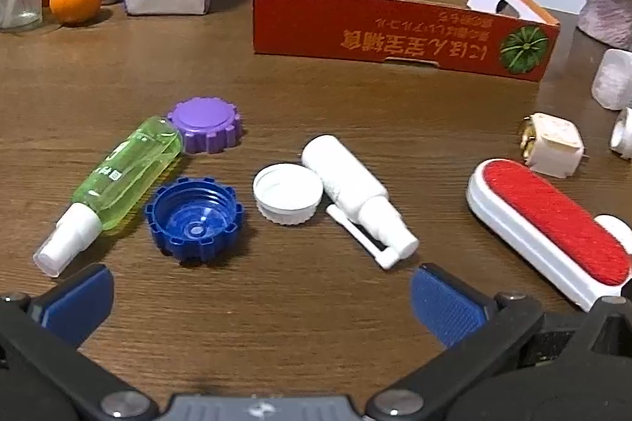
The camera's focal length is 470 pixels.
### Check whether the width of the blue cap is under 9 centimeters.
yes

